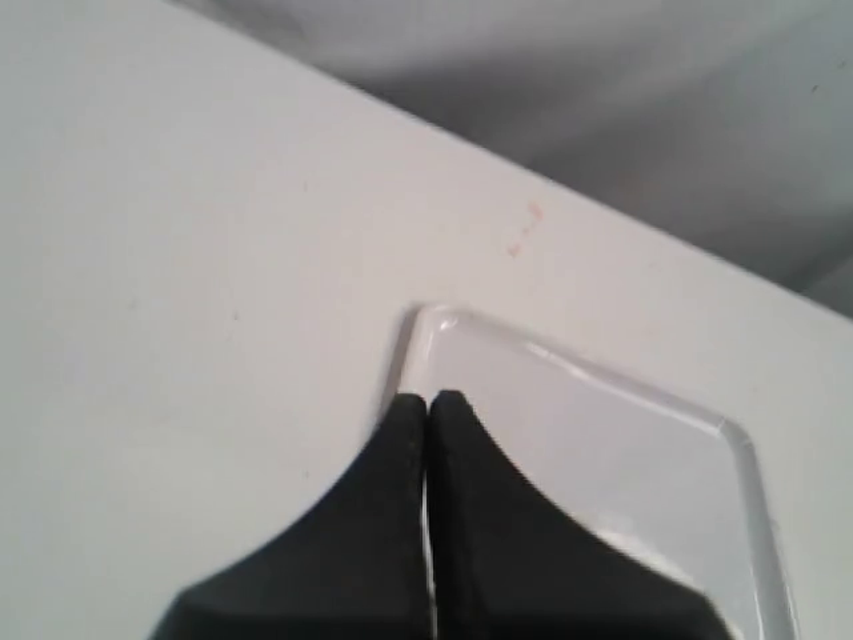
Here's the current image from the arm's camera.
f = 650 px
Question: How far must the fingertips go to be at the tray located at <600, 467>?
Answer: 0.332m

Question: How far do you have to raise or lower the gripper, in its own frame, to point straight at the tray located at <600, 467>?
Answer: down by 0.182m

